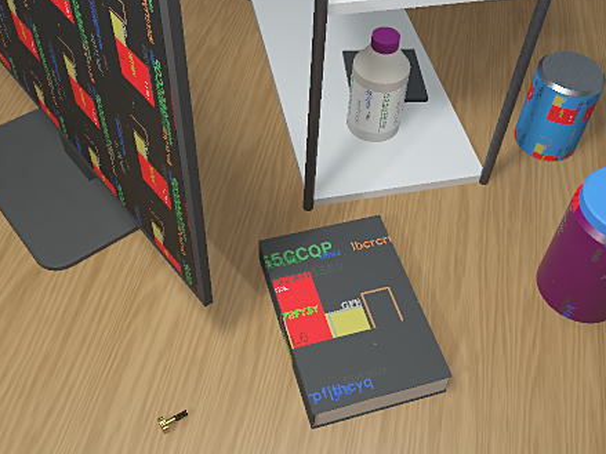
Seen from the camera, of the monitor at <72, 58> and the point at <587, 71> the further one is the point at <587, 71>.
Looking through the camera, the jar at <605, 243> is about 63.3 cm away.
Along the camera's viewing axis, the can at <558, 105> is 79.0 cm out.
Judging by eye, the book at <351, 320> is 68.8 cm from the camera.
